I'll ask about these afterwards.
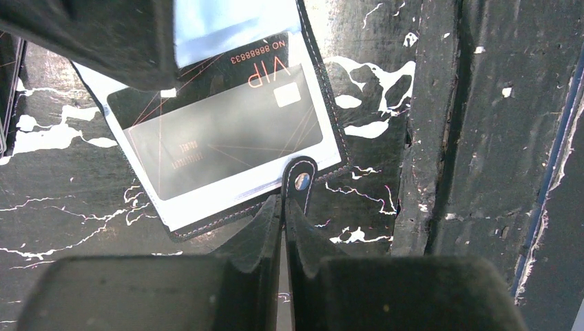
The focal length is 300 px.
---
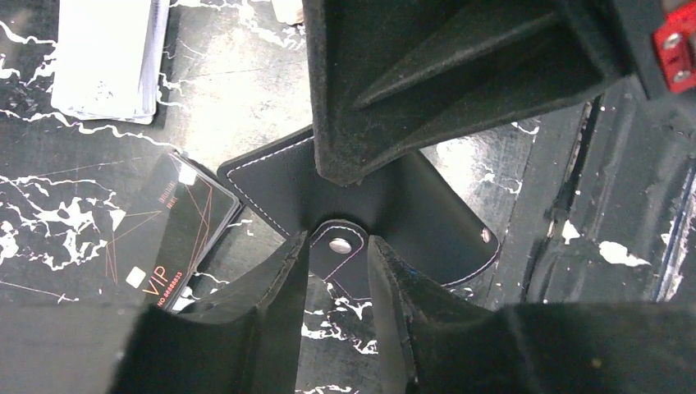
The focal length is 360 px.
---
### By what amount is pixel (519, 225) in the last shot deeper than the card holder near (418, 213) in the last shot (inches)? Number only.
3.4

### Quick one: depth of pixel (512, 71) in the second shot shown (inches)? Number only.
3.2

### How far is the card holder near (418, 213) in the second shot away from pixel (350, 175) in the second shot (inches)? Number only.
1.4

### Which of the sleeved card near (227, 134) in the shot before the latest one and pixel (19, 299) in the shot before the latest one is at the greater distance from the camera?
pixel (19, 299) in the shot before the latest one

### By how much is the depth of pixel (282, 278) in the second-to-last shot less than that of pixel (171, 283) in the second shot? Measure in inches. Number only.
1.4

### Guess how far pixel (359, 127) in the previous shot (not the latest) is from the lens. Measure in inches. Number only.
6.1

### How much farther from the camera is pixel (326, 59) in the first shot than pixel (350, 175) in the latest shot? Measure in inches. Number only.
1.2

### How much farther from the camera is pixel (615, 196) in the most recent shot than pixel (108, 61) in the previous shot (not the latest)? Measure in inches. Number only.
5.4

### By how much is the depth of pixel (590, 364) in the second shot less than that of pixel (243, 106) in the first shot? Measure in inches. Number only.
4.2

